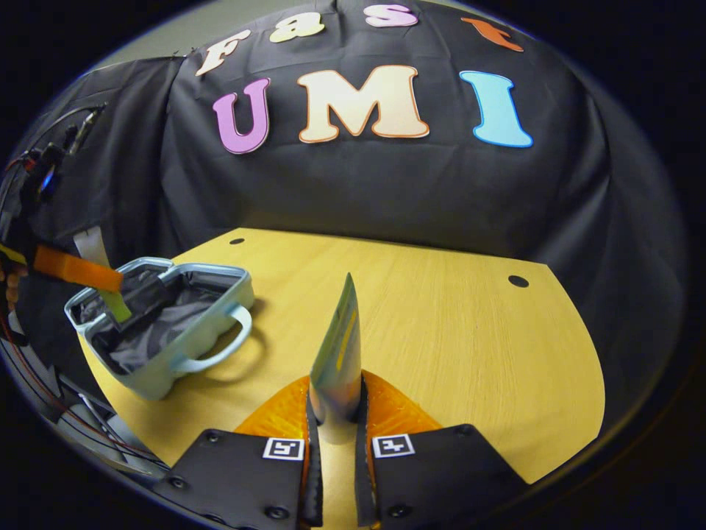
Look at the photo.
closest between the point at [290, 184] and the point at [440, 263]: the point at [440, 263]
the point at [190, 219] depth (from camera): 87 cm
real distance the point at [403, 114] to the point at [190, 219]: 98 cm
